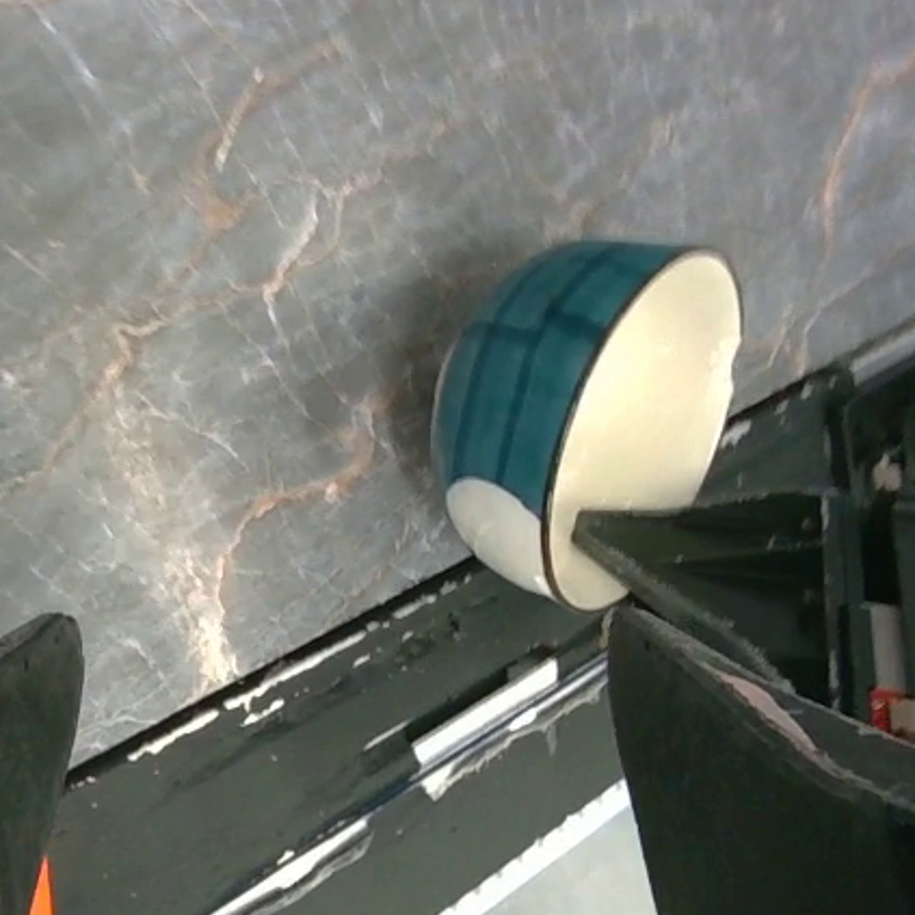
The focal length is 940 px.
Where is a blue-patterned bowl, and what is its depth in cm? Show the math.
Position in the image: (582, 401)
Edge pixels: (509, 578), (646, 244)
Apparent size = sqrt((646 - 509)^2 + (578 - 244)^2) = 361 px
Actual size: about 9.9 cm
Distance from the camera = focal length * actual size / apparent size = 940 * 9.9 / 361 = 25.8 cm
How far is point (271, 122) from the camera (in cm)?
27.9
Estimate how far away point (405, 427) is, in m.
0.315
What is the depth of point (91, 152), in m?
0.254
